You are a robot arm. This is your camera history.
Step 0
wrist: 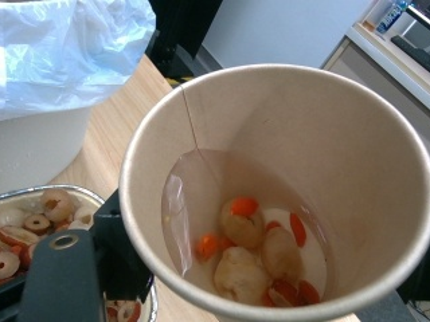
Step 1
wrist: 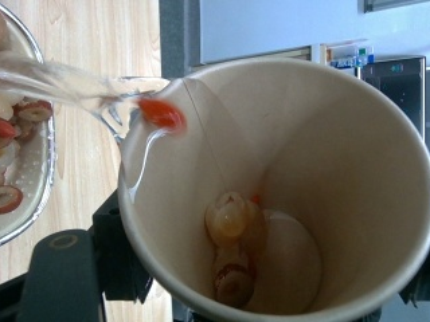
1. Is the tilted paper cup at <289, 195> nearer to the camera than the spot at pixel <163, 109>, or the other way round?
The spot at pixel <163, 109> is in front.
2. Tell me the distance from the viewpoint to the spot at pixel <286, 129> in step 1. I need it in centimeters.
Estimated at 11.1 cm.
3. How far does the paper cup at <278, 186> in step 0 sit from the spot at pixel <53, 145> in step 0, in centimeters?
Looks like 27.0 cm.
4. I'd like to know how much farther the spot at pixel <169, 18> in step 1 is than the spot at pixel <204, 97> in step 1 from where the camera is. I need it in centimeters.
I'd say 138.2 cm.
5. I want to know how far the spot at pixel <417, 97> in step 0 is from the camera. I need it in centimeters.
It's roughly 108.0 cm from the lens.
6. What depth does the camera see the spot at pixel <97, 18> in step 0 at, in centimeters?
Roughly 22.5 cm from the viewpoint.
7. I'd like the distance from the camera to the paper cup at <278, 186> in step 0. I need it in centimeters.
Around 13.3 cm.
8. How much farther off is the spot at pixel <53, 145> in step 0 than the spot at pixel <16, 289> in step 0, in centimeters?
Just about 25.0 cm.
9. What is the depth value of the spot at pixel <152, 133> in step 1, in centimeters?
Depth: 8.4 cm.
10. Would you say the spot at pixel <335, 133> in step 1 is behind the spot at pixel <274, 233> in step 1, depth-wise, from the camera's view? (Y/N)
N
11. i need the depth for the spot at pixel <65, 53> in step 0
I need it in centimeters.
The depth is 20.6 cm.
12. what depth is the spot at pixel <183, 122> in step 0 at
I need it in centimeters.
9.5 cm.
